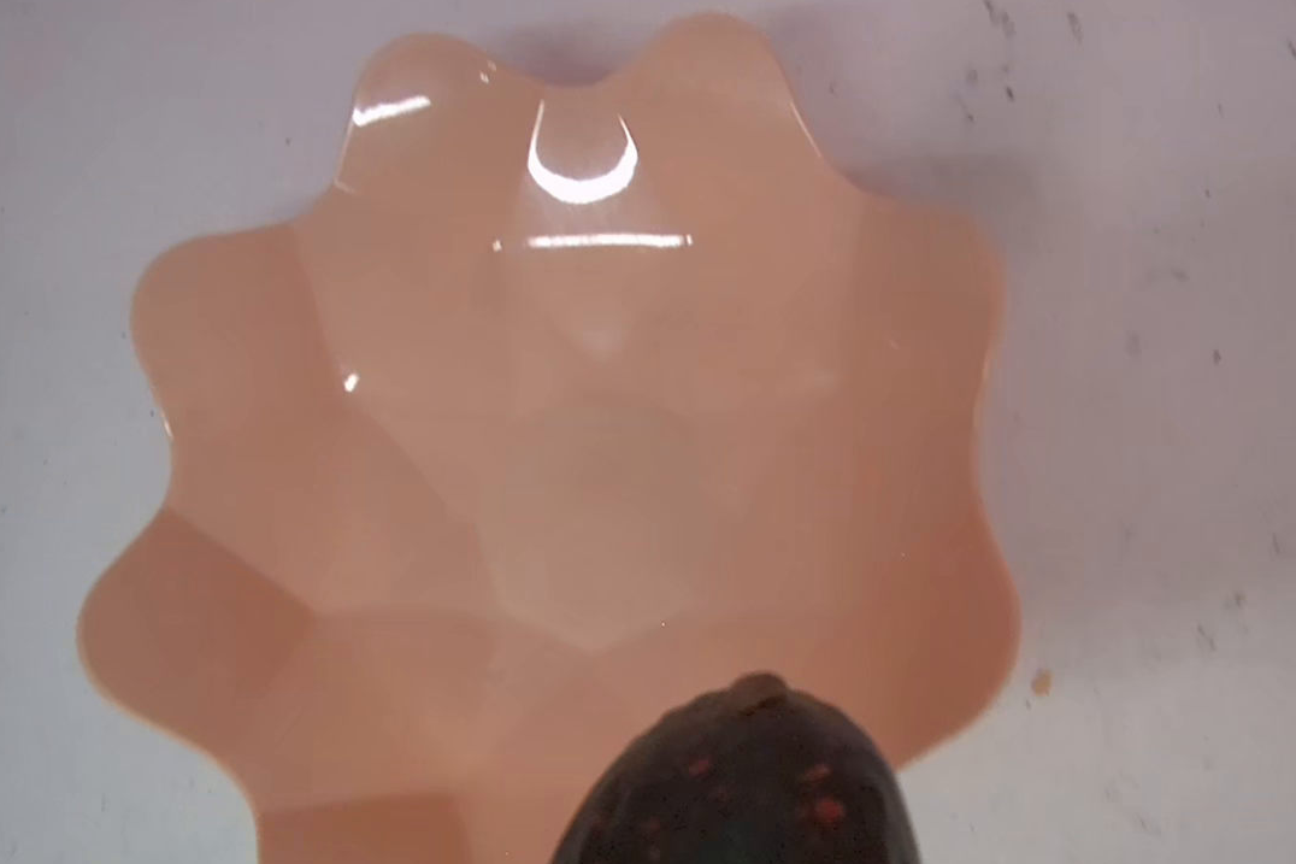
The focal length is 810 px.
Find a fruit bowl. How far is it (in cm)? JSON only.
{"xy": [571, 398], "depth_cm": 27.7}
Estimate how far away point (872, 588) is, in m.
0.228
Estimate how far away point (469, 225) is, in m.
0.263
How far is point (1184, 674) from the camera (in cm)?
24.6
